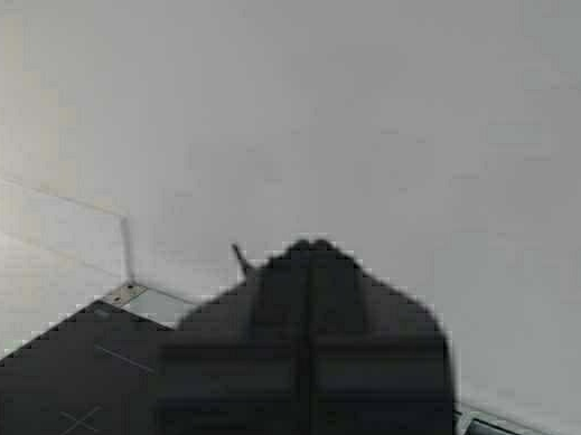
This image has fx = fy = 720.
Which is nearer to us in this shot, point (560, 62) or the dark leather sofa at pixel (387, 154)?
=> Not in this picture
Find the white back wall and give the pixel.
=> (399, 111)
